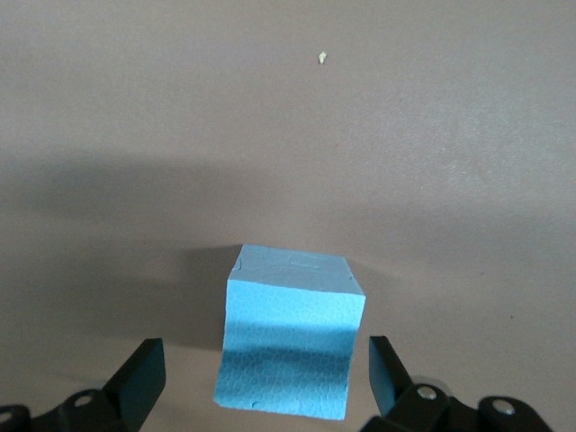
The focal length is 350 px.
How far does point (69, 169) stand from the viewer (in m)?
0.191

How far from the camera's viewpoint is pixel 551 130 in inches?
7.57

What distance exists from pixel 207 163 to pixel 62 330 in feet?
0.437

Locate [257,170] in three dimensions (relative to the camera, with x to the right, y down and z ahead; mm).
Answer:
(-18, -26, 194)

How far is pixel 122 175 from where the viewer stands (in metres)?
0.192

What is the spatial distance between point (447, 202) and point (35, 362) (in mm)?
262

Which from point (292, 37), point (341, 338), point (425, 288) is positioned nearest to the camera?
point (341, 338)

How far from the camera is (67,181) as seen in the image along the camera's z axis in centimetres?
19.2

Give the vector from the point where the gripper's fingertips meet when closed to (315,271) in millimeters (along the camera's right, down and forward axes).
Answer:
(23, -34, 4)

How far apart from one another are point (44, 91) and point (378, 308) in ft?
0.729

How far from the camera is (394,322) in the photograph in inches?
8.22

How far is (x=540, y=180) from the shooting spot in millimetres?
197

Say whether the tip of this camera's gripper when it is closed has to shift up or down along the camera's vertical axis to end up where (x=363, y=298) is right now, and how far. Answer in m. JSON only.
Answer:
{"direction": "up", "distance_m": 0.026}

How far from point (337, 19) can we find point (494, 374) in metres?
0.230

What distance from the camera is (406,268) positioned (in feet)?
0.668

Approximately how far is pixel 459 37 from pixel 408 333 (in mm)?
170

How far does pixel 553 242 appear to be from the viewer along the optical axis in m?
0.203

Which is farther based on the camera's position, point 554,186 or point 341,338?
point 554,186

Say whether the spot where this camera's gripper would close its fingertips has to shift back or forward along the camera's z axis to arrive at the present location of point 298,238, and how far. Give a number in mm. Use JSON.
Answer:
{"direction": "forward", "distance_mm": 37}

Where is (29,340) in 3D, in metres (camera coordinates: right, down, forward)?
(-0.156, 0.074, 0.207)

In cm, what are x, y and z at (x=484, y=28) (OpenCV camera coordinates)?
(10.4, -10.1, 18.4)

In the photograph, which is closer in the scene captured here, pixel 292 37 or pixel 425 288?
pixel 292 37

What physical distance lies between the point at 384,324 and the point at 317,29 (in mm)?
171

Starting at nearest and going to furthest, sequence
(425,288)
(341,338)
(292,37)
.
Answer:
(341,338)
(292,37)
(425,288)

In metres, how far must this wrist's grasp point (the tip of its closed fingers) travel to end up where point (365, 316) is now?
0.071

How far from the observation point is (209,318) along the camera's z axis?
20.5cm
